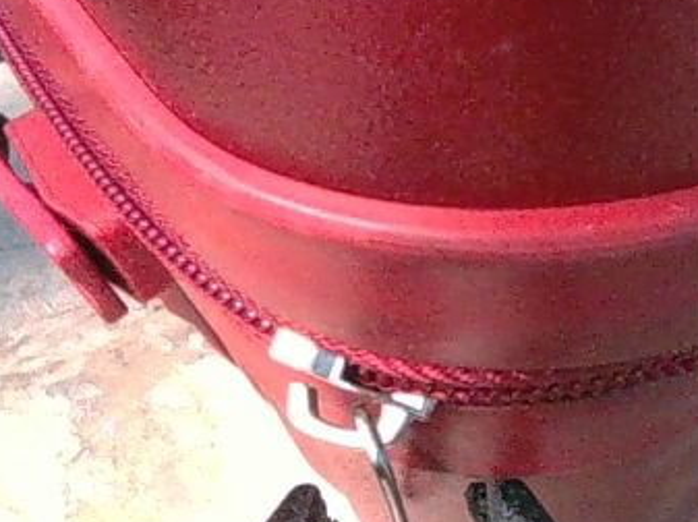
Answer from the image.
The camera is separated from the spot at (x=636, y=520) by 4.9in.
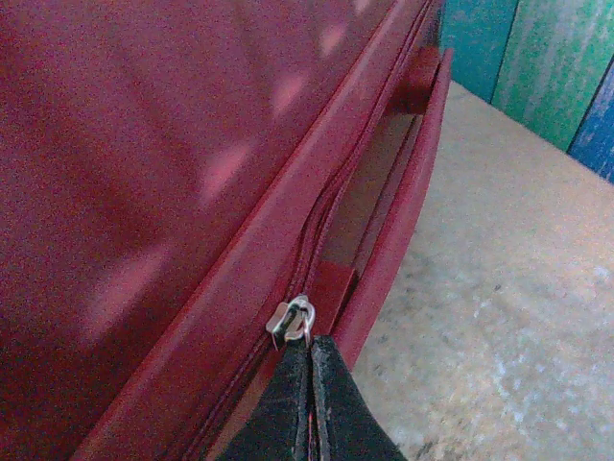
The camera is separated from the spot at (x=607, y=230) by 9.3in.
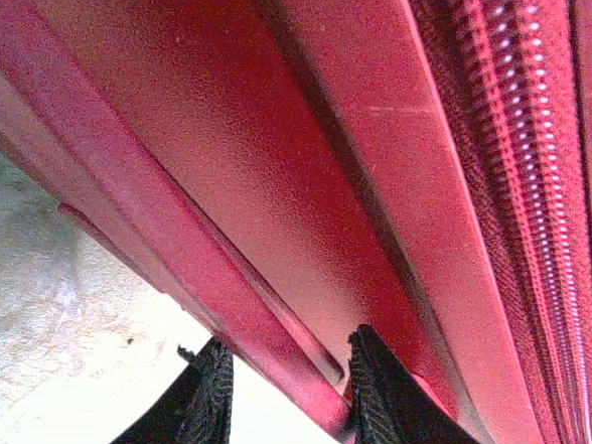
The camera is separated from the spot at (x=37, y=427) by 4.3in.
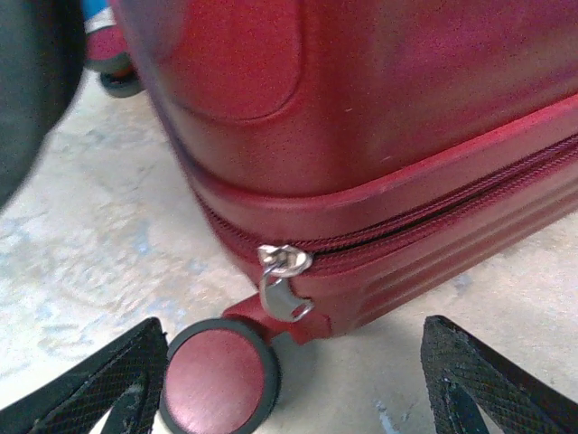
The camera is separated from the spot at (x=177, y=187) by 11.5in.
